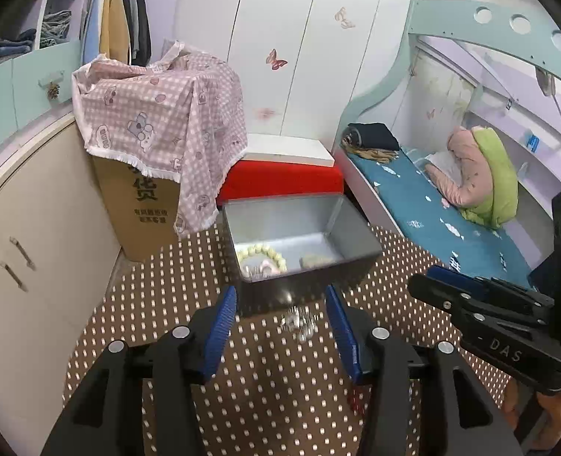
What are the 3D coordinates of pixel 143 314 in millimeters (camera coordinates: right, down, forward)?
(-138, 85, 188)

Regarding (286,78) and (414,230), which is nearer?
(414,230)

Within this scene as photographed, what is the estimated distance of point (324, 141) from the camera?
149.5 centimetres

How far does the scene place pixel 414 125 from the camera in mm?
1415

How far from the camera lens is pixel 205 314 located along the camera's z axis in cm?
8.9

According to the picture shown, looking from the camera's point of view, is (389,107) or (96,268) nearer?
(96,268)

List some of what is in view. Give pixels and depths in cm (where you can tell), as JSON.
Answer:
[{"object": "silver trinket", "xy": [298, 322], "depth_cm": 21.1}, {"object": "pale green bead bracelet", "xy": [261, 254]}, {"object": "red bench", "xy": [282, 179], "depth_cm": 125.1}, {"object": "blue sheet", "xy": [430, 205], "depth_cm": 103.8}, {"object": "pink checked cloth", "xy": [159, 124], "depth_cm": 54.5}, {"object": "open grey tin", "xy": [299, 220], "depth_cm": 27.7}]

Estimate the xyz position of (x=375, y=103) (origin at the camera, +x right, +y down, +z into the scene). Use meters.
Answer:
(0.635, -0.837, 1.283)

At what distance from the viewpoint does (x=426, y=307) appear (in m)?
0.24

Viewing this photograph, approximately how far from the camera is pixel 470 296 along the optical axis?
0.10 meters

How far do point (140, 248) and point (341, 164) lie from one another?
4.146 ft

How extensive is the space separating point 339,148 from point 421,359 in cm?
152.6

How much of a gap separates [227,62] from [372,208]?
1148 millimetres

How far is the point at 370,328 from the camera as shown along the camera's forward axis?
0.261ft

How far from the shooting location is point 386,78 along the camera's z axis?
1156 mm

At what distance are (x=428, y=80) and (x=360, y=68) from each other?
1.905ft

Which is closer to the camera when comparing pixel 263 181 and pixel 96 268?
pixel 96 268

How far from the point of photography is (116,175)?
68.0 centimetres
